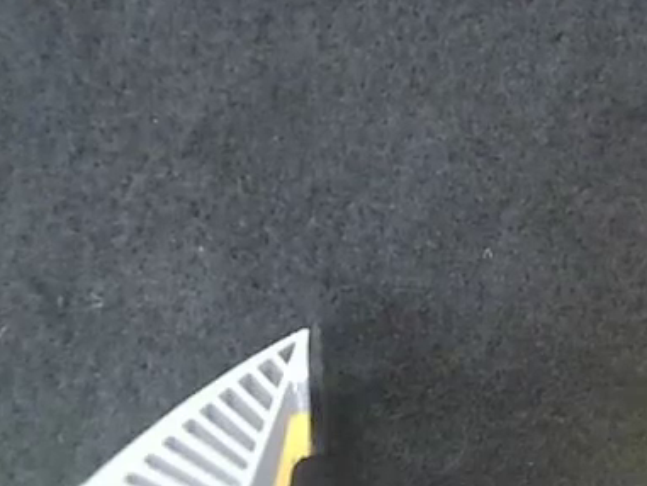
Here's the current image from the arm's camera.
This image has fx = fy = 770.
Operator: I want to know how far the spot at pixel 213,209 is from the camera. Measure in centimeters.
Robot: The spot at pixel 213,209 sits 13.9 cm from the camera.
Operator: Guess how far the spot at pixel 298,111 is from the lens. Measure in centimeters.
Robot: The camera is separated from the spot at pixel 298,111 by 14.1 cm.
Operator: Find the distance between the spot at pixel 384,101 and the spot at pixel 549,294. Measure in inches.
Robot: The spot at pixel 384,101 and the spot at pixel 549,294 are 1.8 in apart.
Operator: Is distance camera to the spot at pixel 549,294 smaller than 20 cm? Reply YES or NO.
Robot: YES
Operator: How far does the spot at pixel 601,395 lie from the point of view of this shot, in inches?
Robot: Looking through the camera, the spot at pixel 601,395 is about 5.5 in away.
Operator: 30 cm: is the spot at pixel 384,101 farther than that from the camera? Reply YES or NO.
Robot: NO
